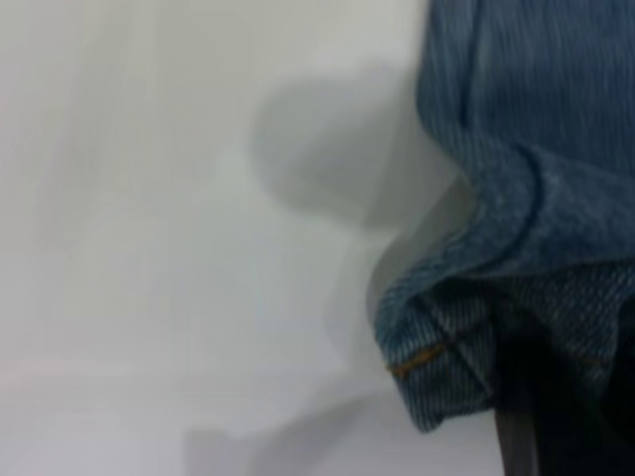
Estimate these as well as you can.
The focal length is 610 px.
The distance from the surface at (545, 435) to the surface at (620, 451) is 1 cm.
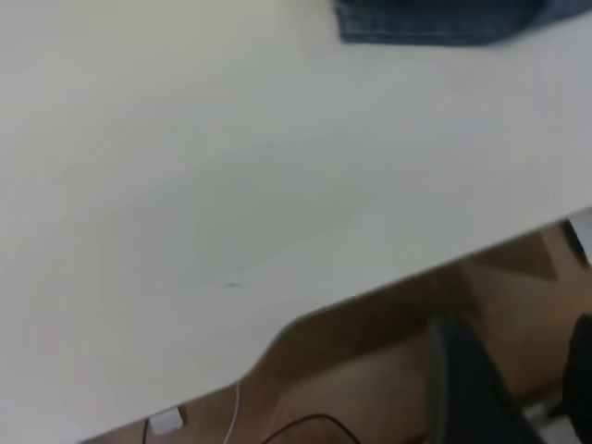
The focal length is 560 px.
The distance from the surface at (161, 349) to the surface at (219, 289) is 6 cm.
